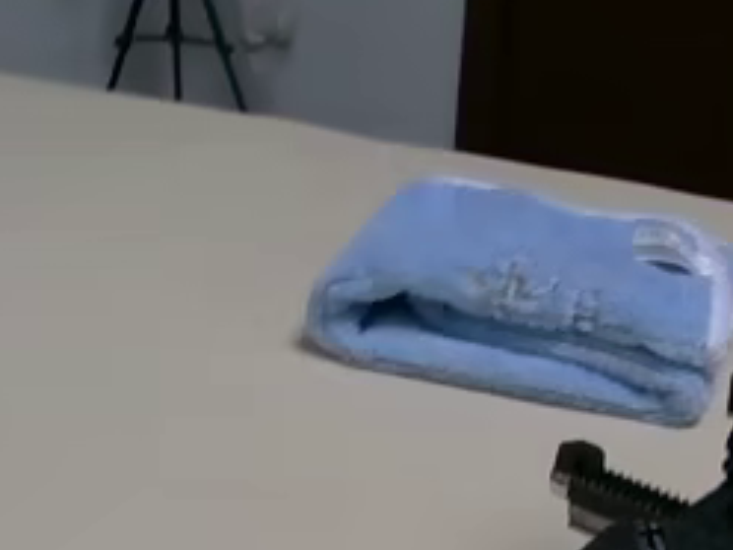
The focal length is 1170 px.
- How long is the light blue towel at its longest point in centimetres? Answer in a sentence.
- Judging from the image, the light blue towel is about 15.9 centimeters long.
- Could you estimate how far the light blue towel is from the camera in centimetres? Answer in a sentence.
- Measured from the camera, the light blue towel is 45.7 centimeters away.
